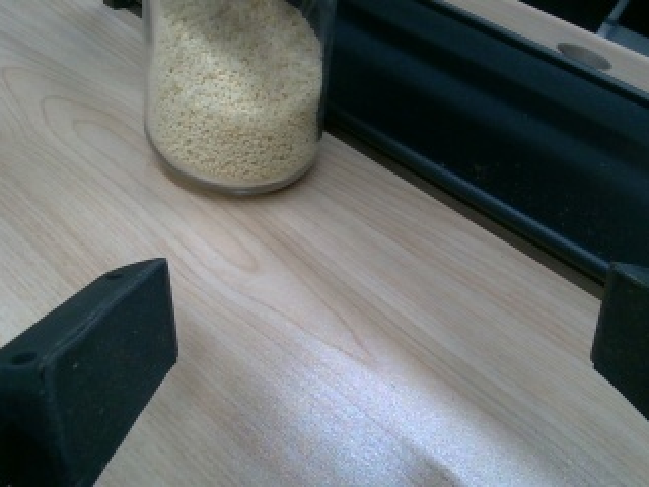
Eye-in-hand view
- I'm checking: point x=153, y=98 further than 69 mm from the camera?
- yep
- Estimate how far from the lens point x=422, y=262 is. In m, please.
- Around 0.158 m.
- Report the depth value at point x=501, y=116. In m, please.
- Maybe 0.201 m.
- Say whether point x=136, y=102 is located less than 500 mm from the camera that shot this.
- yep
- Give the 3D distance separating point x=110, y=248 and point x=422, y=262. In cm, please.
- Straight line: 10.4 cm.
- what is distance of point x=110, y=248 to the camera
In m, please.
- Somewhere near 0.139 m.
